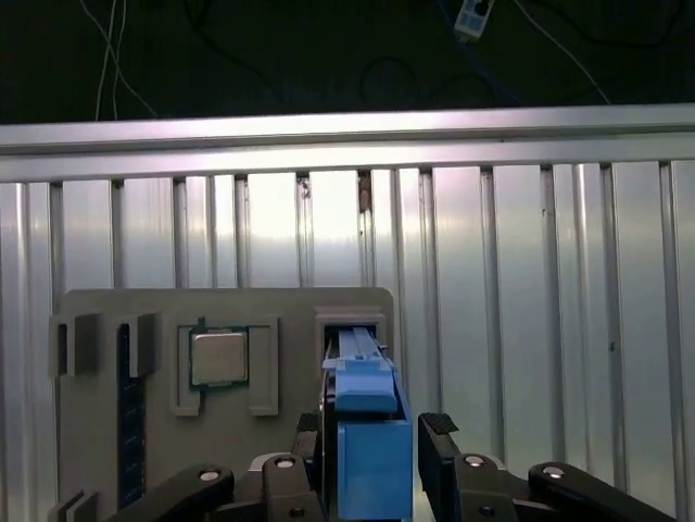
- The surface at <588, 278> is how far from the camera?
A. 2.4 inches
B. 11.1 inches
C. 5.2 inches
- B
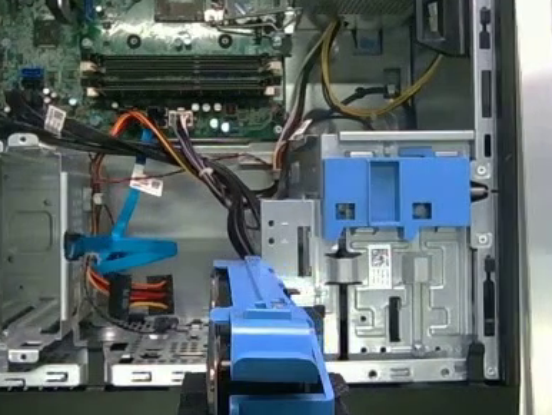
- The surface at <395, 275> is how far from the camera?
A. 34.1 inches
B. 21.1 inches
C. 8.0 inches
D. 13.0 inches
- D
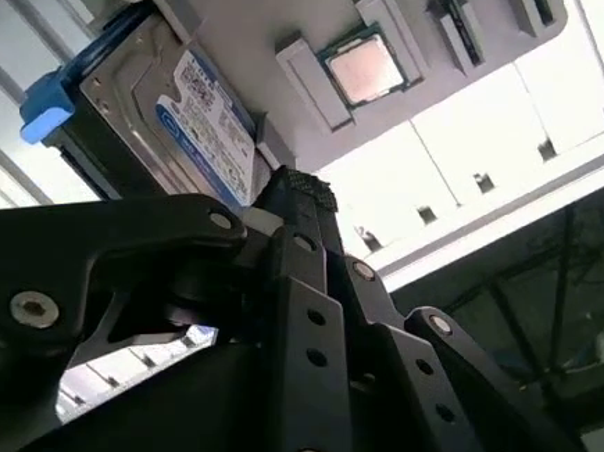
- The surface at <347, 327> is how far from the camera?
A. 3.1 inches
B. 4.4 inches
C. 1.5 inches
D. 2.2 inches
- B
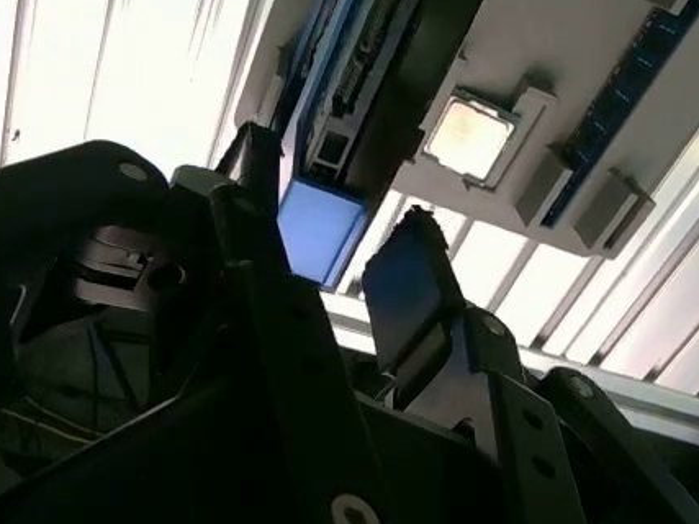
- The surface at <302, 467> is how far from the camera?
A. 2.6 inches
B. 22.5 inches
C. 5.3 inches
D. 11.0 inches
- A
